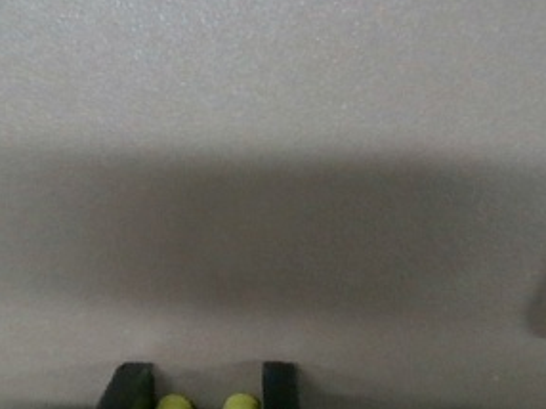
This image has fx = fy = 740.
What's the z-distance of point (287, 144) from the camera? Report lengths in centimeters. Roughly 15.1cm
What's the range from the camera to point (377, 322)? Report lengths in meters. Roughly 0.159m
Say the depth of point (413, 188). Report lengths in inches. Roughly 6.1in
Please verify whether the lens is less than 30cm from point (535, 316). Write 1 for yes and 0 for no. 1
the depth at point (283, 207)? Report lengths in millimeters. Roughly 153mm
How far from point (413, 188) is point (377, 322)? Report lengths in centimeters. Roughly 2.9cm
